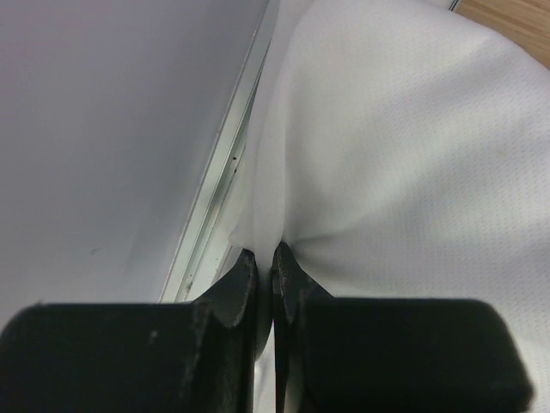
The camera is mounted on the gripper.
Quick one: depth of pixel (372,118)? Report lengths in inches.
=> Roughly 5.5in.
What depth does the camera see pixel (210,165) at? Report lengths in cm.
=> Its depth is about 20.5cm.
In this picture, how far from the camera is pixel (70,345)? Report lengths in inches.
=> Estimated at 1.2in.
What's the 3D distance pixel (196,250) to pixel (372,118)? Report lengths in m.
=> Straight line: 0.146m.
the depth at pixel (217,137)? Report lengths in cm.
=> Roughly 19.8cm.
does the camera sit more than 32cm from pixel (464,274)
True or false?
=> False.
